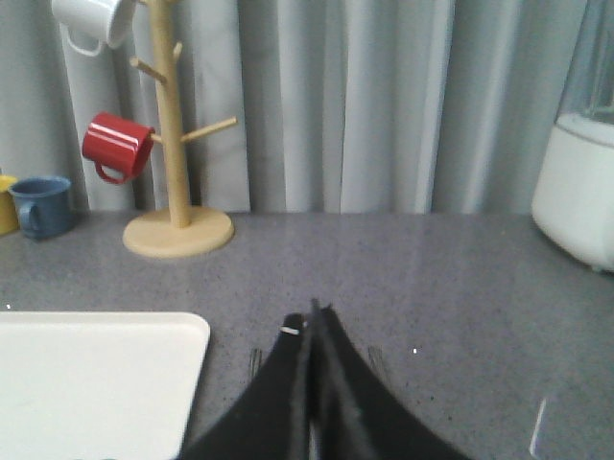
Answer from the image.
From the camera, how far is pixel (318, 294)?
Answer: Estimated at 53.9 centimetres.
Which is further off, pixel (149, 446) or pixel (524, 376)?
Answer: I'd go with pixel (524, 376).
Range to pixel (161, 245)?
Answer: Roughly 61.6 centimetres from the viewpoint.
Which is the far one, pixel (29, 105) or pixel (224, 267)?
Answer: pixel (29, 105)
What's the depth to pixel (257, 141)?
Answer: 72.5 centimetres, roughly.
How far is pixel (161, 245) from pixel (224, 267)?
Answer: Around 9.3 centimetres.
